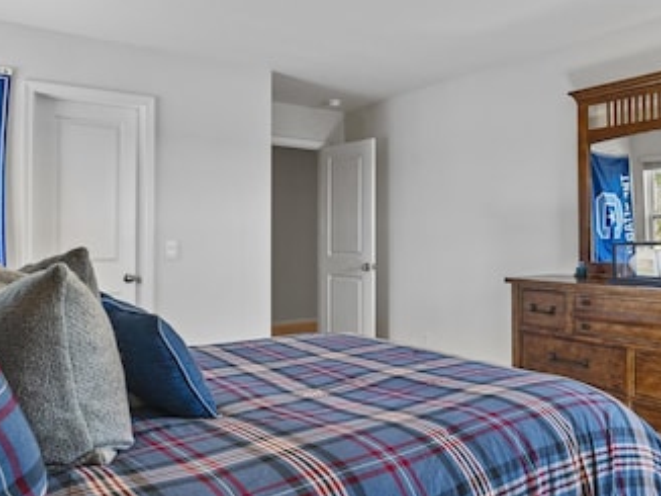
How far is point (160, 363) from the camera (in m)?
1.348
